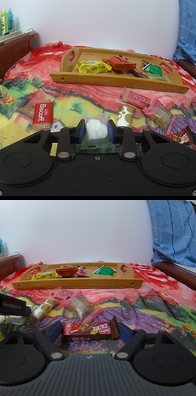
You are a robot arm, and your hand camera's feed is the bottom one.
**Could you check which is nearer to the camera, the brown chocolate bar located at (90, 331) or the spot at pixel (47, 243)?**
The brown chocolate bar located at (90, 331).

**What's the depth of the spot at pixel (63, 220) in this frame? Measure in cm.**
Roughly 57.6 cm.

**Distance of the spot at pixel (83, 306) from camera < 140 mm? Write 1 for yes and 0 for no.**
0

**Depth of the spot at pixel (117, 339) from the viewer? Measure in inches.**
Roughly 5.5 in.

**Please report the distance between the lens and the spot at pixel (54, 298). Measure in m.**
Roughly 0.238 m.

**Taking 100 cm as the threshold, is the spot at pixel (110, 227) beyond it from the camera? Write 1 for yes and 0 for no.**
0

